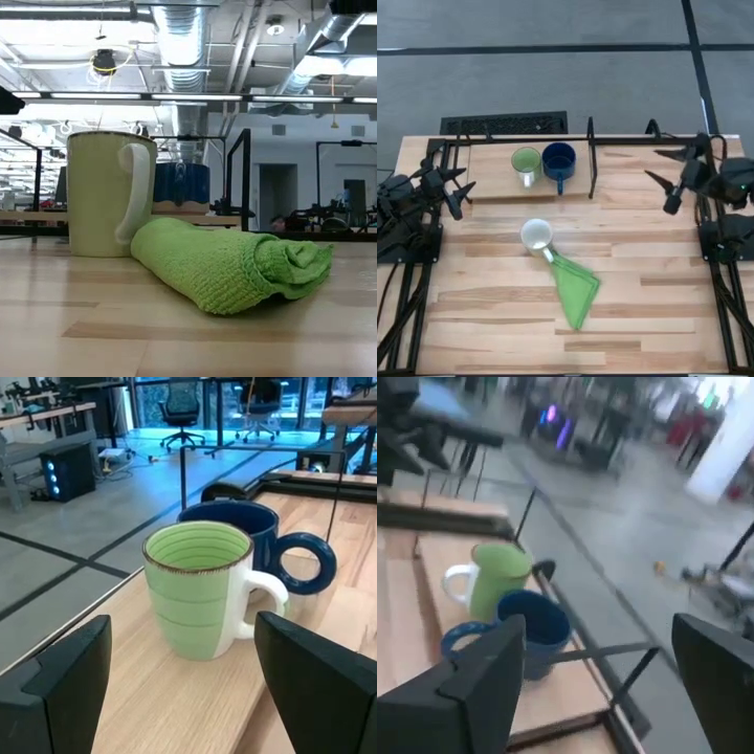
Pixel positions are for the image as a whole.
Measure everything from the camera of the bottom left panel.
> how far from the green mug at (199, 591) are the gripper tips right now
5.6 inches
